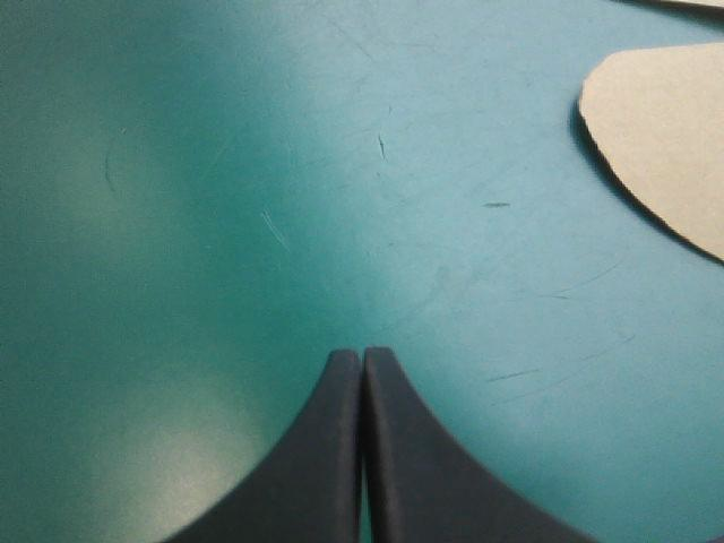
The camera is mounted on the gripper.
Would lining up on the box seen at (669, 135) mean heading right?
Yes.

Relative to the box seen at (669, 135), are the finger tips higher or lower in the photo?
Lower.

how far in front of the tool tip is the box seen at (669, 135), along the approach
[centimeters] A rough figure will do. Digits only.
10

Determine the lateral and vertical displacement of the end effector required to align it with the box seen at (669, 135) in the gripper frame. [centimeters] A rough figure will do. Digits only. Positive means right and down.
11, -4

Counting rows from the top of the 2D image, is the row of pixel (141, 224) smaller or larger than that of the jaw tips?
Smaller.

